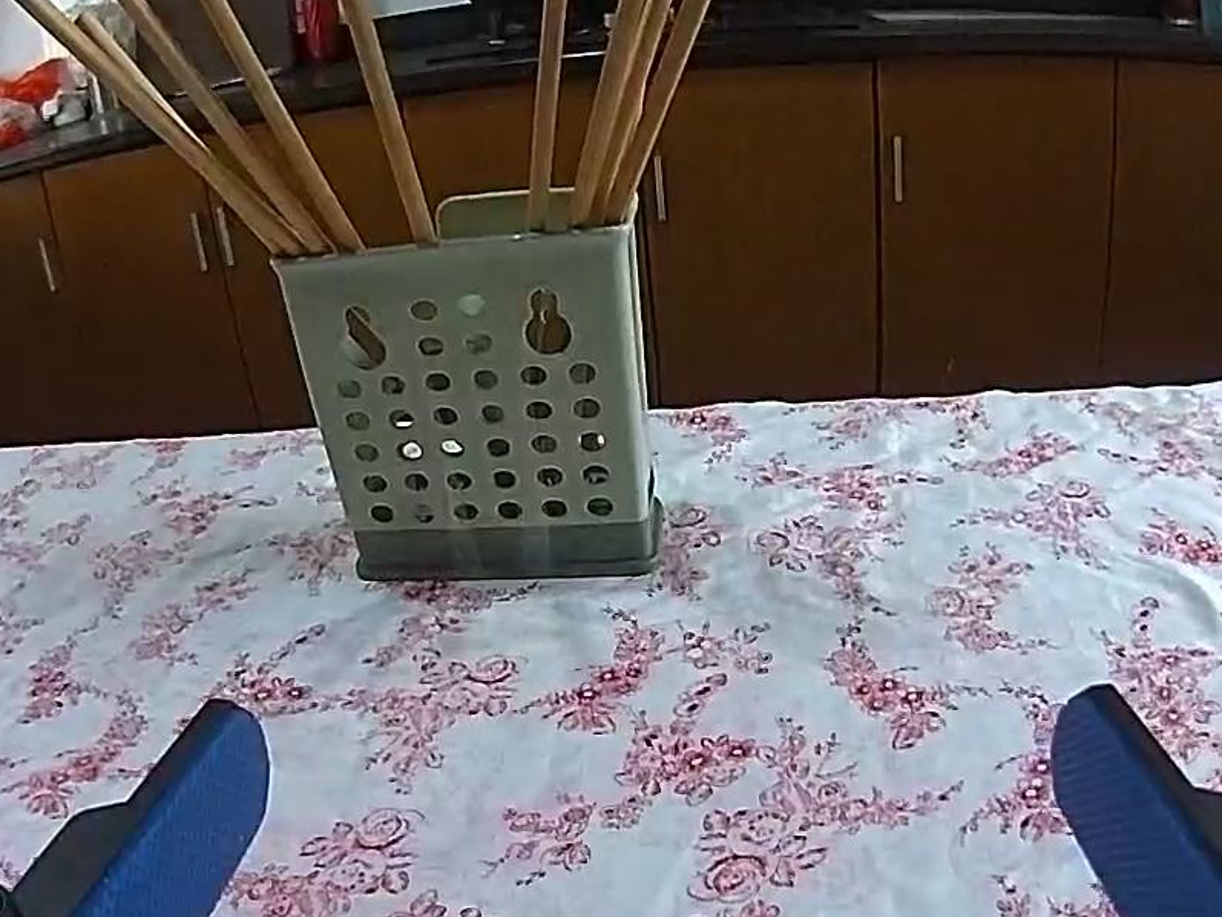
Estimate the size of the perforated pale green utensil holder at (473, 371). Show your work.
Actual size ≈ 15.1 cm
Edges: (450, 199), (484, 576)
Size in the image = sqrt((484 - 450)^2 + (576 - 199)^2) = 379 px
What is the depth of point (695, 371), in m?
1.574
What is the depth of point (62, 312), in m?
1.551
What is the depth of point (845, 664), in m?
0.313
